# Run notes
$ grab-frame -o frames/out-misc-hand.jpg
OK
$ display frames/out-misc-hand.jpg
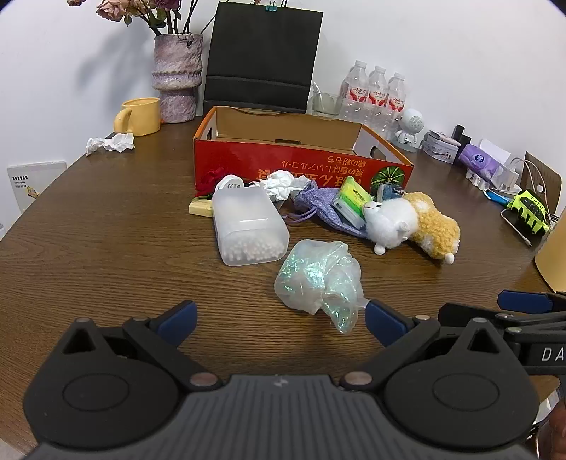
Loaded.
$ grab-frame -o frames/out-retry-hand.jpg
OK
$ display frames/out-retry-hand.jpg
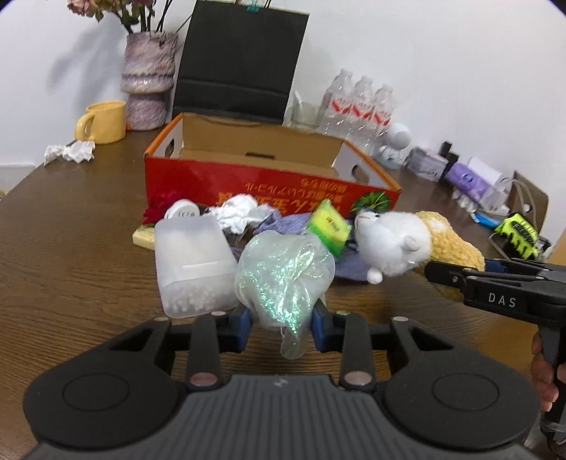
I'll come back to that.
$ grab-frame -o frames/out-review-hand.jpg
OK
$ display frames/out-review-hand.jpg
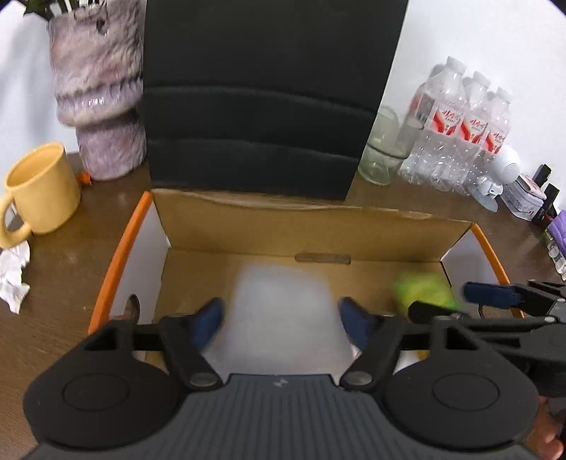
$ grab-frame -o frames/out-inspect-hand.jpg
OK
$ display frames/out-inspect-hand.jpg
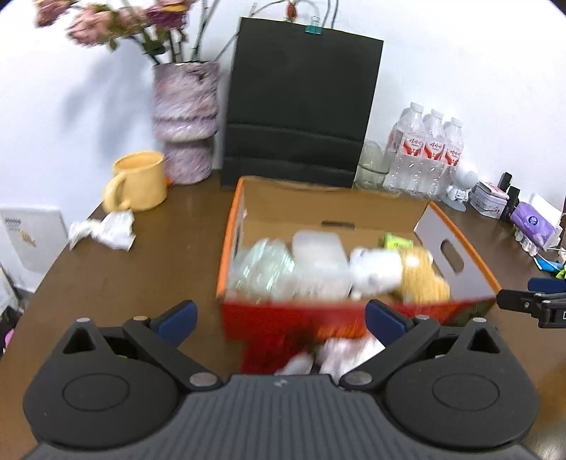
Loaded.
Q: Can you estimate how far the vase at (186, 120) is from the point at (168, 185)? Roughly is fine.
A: 138 mm.
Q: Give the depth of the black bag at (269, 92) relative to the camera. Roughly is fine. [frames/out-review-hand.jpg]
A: 235 mm.
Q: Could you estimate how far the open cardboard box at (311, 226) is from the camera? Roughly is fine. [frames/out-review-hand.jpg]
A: 228 mm.
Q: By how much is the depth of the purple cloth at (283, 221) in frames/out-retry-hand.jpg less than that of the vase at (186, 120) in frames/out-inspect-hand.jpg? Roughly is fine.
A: 150 mm.
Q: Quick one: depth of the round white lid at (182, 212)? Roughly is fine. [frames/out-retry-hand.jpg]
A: 247 mm.
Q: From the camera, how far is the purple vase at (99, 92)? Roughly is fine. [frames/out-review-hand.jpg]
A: 206 mm.
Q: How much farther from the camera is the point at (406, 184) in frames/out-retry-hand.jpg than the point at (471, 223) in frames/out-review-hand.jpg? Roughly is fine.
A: 374 mm.
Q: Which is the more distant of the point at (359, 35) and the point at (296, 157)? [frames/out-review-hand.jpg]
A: The point at (296, 157).
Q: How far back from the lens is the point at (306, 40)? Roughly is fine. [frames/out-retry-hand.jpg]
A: 527 mm.
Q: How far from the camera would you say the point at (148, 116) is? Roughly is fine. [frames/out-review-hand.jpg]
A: 240 mm.
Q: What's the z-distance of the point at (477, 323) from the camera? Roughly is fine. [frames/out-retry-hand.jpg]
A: 250 mm.
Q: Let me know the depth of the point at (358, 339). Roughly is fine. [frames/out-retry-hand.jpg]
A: 81 mm.
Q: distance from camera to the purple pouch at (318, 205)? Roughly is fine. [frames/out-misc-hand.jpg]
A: 295 mm.
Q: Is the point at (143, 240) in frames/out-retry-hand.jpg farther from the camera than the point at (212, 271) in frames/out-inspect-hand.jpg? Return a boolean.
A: False
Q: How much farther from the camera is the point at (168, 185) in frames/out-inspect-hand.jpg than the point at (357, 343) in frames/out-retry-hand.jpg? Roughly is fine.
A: 401 mm.
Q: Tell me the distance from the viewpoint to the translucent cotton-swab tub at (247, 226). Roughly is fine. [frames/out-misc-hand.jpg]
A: 235 mm.
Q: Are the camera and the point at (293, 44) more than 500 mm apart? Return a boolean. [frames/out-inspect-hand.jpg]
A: False
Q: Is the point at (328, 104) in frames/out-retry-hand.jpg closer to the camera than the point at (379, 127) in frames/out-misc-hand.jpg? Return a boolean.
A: True
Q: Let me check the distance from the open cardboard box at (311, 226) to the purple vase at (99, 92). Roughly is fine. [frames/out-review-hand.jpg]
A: 272 mm.
